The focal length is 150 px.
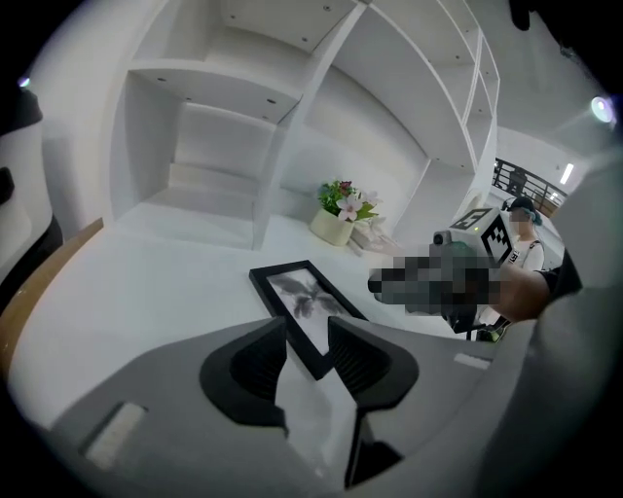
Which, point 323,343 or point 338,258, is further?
point 338,258

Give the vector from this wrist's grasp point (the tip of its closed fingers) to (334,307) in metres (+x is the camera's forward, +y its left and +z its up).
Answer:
(0.092, -0.024, -0.034)

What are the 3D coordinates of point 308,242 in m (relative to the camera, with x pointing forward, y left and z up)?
(0.377, 0.010, 0.012)

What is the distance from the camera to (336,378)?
125 mm

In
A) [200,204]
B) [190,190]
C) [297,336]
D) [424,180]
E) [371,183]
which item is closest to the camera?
[297,336]

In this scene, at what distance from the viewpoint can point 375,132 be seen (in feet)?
1.43

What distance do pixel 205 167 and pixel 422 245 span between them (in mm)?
900

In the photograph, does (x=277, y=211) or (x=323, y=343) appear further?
(x=277, y=211)

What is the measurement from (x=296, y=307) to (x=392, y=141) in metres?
0.68

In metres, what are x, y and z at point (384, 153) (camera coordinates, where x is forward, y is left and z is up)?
(0.494, -0.288, 0.377)

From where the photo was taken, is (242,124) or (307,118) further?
(307,118)

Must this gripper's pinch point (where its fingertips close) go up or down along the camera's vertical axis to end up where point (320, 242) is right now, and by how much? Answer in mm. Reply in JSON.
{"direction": "up", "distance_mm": 66}

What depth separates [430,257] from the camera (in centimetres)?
17.5

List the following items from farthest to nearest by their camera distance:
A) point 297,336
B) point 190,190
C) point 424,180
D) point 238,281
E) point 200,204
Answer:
point 424,180
point 190,190
point 200,204
point 238,281
point 297,336

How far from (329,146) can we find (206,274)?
1.595 feet

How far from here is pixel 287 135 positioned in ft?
0.56

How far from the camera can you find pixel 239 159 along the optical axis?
0.35 m

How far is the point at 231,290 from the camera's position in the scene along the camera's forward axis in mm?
169

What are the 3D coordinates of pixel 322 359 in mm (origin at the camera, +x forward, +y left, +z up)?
(131, -11, -118)

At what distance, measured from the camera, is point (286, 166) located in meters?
0.41

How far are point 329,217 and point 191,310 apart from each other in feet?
1.22

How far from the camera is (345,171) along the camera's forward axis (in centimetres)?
48.8

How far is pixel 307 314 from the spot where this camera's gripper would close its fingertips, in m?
0.07

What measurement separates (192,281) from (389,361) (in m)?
0.21

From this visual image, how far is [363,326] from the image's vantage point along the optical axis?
0.08 metres

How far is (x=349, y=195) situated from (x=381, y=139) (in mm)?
326

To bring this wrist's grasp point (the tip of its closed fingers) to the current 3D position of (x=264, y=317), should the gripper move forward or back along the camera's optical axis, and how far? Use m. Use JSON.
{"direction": "forward", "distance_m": 0.050}
